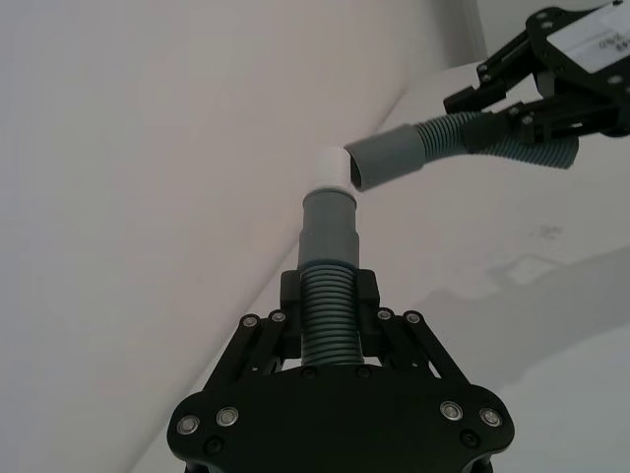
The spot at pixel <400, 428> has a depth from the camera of 0.095 meters.
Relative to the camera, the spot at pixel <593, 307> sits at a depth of 0.286 meters.
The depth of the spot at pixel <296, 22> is 0.445 meters.
